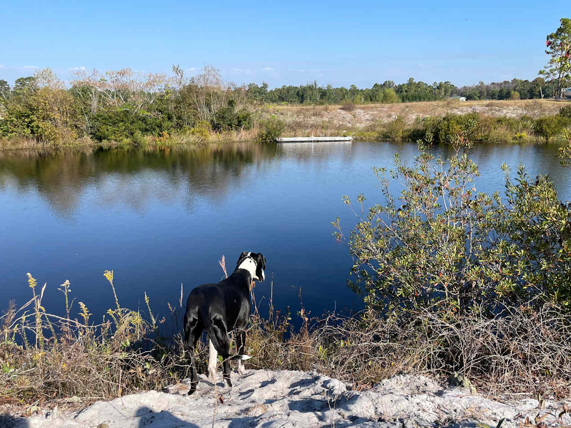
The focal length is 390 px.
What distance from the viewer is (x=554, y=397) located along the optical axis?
2.93 m

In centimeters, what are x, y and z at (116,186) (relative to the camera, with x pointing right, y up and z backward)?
(-663, 107, -1539)

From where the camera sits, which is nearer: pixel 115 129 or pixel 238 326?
pixel 238 326

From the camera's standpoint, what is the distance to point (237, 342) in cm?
407

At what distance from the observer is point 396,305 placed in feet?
15.0

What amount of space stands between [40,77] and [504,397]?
106 ft

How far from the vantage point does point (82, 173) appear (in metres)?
17.6

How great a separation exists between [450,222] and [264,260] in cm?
232

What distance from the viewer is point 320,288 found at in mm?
7111

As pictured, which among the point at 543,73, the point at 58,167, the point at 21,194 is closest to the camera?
the point at 543,73

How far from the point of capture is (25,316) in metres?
3.81

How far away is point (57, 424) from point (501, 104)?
172 ft

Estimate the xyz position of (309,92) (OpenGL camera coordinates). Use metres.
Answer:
(4.22, 21.45, -69.20)

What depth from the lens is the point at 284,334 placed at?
566cm

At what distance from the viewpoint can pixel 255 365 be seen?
4218mm

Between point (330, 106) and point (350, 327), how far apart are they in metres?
47.8

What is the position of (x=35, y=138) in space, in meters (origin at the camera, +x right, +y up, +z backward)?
(-16.81, 5.04, -26.28)

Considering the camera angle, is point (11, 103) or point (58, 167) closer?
point (58, 167)

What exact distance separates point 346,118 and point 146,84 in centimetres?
2240

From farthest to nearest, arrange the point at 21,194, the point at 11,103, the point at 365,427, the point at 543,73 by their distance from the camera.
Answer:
the point at 11,103 > the point at 21,194 > the point at 543,73 > the point at 365,427

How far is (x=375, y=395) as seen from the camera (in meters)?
2.92

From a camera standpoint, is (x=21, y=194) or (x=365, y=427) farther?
(x=21, y=194)

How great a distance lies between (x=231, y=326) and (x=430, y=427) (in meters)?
2.03
